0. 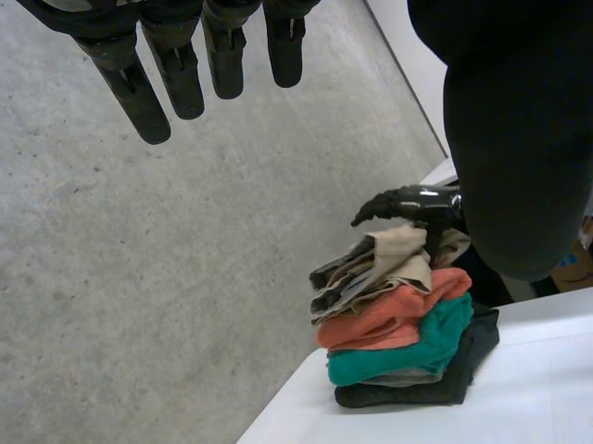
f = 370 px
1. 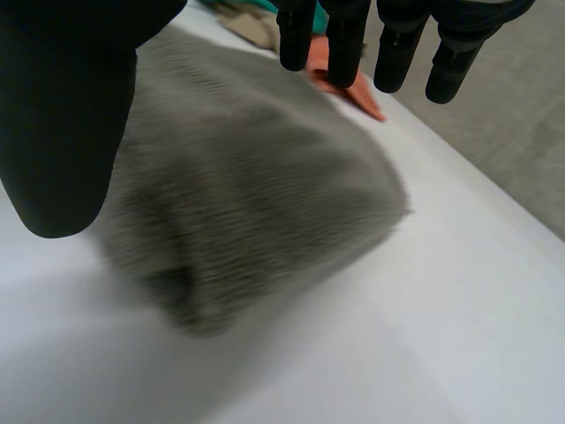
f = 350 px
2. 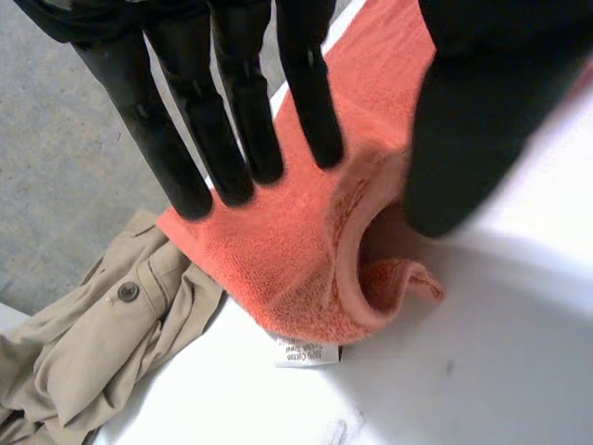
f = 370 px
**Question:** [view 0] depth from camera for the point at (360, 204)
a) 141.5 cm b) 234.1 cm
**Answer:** a

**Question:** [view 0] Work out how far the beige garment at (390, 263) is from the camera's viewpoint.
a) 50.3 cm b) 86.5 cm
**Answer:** a

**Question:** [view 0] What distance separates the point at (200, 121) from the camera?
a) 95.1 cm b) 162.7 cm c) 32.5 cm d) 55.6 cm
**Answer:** a

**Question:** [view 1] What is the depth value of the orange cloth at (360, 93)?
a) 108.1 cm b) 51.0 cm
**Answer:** b

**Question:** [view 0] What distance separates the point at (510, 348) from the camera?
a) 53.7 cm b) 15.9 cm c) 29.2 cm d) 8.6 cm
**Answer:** a

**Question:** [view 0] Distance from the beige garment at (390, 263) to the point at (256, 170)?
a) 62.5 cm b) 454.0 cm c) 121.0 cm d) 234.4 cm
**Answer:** a

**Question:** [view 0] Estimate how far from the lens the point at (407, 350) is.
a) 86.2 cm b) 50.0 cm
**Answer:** b

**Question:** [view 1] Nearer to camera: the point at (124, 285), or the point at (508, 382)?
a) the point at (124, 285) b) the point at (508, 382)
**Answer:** a

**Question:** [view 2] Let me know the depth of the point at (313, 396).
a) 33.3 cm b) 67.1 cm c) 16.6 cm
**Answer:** c

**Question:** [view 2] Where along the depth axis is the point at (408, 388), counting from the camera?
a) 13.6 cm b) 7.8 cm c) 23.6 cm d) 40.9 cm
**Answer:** a

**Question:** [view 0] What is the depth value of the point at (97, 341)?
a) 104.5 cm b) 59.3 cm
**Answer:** b

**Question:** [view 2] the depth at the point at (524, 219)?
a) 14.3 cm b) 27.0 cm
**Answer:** a

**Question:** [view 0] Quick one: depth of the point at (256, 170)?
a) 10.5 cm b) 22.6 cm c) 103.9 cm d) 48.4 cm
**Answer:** c

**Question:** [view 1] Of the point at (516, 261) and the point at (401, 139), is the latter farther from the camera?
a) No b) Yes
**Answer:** b

